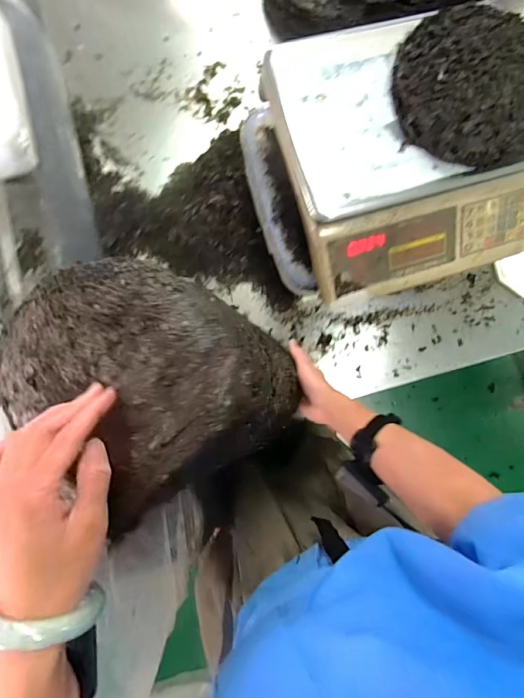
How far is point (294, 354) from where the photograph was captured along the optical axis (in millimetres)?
635

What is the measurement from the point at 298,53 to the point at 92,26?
0.529 meters

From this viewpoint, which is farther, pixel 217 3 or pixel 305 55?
pixel 217 3

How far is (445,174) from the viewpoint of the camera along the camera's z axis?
483 mm

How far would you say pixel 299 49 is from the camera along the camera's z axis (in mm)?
503

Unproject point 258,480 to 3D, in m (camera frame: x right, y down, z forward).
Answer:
(-0.004, 0.313, 1.037)

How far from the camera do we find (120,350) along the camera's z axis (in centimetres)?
34.3

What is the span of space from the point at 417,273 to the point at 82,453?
45.9 cm

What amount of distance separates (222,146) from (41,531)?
68.7 cm

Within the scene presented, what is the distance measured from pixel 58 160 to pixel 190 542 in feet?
2.351

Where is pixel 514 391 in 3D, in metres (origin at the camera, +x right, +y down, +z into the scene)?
(0.828, 0.137, 1.317)

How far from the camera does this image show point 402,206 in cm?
50.5

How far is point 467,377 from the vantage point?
133.9 centimetres

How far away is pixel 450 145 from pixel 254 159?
0.281 meters

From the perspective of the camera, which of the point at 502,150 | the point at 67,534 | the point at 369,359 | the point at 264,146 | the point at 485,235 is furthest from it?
the point at 369,359

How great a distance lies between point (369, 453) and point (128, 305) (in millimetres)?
333

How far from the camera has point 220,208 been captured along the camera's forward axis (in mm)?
727

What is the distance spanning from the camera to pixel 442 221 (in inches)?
20.79

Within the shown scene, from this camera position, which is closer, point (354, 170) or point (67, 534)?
point (67, 534)

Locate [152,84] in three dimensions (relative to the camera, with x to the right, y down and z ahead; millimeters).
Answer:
(-201, -495, 778)

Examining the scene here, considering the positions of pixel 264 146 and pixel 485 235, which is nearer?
pixel 485 235

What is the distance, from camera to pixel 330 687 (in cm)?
25.9

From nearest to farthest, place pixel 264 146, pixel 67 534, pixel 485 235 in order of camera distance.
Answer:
pixel 67 534 < pixel 485 235 < pixel 264 146
